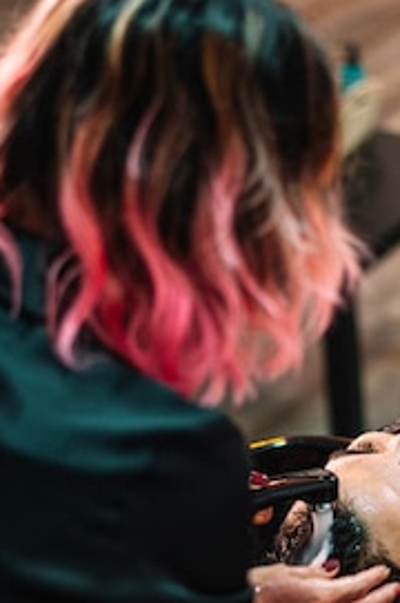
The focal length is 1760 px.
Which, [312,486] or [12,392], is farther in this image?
[312,486]

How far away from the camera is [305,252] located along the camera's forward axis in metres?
0.98

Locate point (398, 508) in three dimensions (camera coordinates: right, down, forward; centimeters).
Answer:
(15, 15, 128)

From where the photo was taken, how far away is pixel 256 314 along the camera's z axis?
977 mm

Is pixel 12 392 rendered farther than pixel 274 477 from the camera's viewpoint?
No

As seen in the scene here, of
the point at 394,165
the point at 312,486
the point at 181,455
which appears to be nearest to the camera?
the point at 181,455

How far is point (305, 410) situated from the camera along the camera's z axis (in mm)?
3105

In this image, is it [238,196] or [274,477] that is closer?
[238,196]

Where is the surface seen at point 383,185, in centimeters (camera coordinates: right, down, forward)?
(31, -19, 295)

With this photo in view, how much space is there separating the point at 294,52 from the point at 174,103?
7 centimetres

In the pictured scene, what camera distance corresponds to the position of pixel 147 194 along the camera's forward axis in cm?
92

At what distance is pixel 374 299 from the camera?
3412 millimetres

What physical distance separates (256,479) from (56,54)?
1.44ft

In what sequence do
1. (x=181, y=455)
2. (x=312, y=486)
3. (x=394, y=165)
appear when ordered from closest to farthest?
(x=181, y=455) → (x=312, y=486) → (x=394, y=165)

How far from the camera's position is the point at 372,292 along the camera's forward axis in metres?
3.44

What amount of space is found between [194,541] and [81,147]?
0.22m

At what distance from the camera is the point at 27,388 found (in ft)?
3.07

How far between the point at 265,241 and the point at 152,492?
152mm

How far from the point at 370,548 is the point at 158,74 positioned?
18.7 inches

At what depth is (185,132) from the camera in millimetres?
925

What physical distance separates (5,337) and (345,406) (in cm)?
197

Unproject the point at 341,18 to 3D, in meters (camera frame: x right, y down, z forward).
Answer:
(0.37, -0.73, 4.64)

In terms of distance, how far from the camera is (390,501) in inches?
50.6
